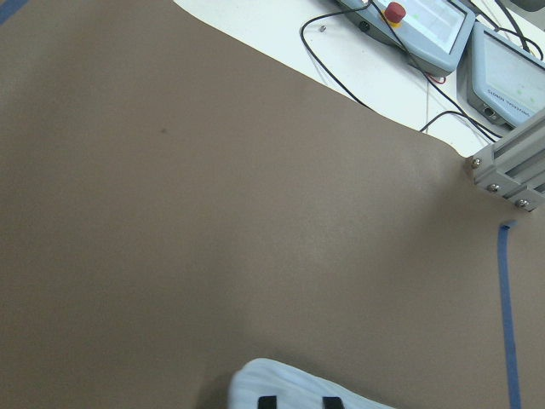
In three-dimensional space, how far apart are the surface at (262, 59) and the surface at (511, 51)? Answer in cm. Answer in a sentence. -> The surface at (262, 59) and the surface at (511, 51) sit about 61.4 centimeters from each other.
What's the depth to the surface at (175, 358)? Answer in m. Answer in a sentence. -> The depth of the surface at (175, 358) is 0.193 meters.
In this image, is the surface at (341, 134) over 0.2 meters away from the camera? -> Yep
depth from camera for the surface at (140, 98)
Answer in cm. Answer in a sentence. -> The range from the camera to the surface at (140, 98) is 25.7 centimeters.
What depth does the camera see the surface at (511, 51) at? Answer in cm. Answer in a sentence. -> In this image, the depth of the surface at (511, 51) is roughly 71.7 centimeters.
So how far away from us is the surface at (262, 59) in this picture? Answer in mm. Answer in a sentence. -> From the lens, the surface at (262, 59) is about 323 millimeters away.
